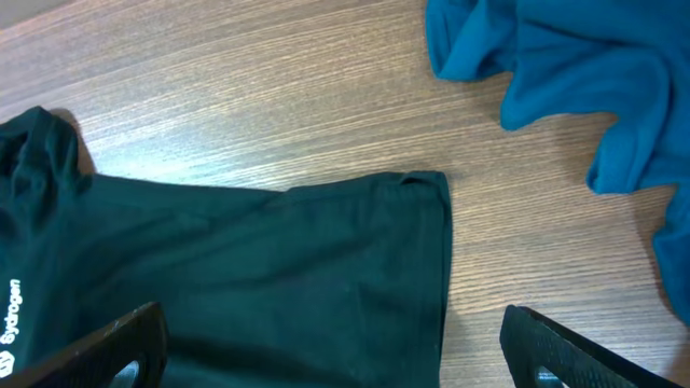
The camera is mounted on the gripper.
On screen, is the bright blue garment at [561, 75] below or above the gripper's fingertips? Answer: above
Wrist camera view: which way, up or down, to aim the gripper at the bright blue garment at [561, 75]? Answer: up
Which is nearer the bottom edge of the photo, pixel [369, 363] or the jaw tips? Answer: pixel [369, 363]
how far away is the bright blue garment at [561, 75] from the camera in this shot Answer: 22.7 centimetres
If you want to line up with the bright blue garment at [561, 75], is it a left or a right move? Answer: right
